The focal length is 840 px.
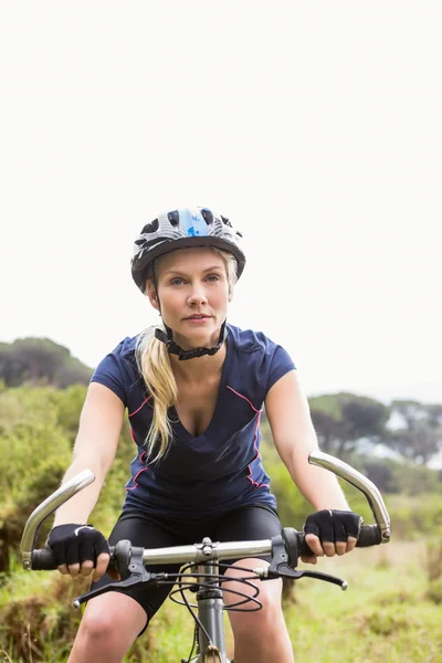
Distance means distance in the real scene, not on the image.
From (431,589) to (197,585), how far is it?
11.6 meters

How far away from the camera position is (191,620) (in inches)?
281

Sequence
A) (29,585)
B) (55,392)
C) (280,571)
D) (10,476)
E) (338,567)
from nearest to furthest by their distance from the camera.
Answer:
(280,571) → (29,585) → (10,476) → (55,392) → (338,567)

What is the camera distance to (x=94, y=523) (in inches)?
314

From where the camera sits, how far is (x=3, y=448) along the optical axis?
35.8 ft

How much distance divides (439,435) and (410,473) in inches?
651

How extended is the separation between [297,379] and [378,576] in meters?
14.8

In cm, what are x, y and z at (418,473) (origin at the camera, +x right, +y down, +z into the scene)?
(1213, 873, 5194)

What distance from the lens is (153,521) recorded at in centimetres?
368

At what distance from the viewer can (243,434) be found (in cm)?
380

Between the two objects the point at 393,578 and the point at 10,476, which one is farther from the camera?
the point at 393,578

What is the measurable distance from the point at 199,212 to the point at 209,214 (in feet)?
0.16

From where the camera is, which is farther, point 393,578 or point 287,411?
point 393,578

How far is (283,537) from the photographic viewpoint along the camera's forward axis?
2.68m

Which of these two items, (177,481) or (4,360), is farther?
(4,360)

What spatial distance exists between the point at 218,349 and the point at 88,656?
136cm

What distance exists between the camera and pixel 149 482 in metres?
3.79

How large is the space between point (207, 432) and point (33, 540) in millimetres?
1171

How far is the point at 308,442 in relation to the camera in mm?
3430

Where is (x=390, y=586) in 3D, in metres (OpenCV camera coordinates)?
(3.07, 4.61, 15.30)

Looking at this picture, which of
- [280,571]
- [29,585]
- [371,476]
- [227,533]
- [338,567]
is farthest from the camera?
[371,476]

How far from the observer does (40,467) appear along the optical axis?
8477 mm

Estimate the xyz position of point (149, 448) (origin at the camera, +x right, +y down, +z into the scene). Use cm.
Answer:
(-31, 51, 366)
